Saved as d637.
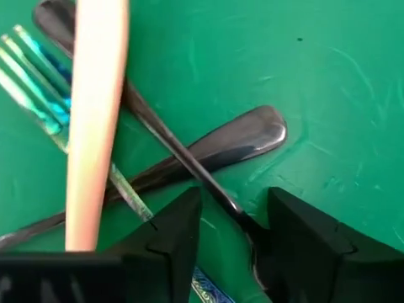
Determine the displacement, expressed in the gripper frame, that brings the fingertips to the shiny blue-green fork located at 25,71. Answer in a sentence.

The fingertips need to go 7.9 centimetres left, 4.8 centimetres up and 1.0 centimetres forward.

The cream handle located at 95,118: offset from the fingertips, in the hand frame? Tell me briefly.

About 4.5 centimetres left, 3.6 centimetres up and 1.5 centimetres back.

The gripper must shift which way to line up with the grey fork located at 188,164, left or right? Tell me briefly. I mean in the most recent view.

Left, I think.

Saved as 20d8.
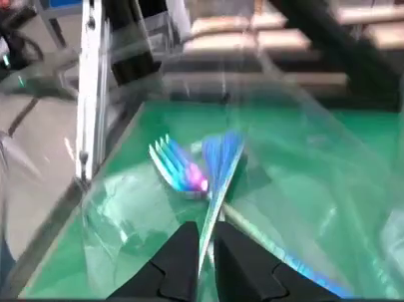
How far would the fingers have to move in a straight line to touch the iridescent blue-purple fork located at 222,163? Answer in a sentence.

I estimate 14.4 centimetres.

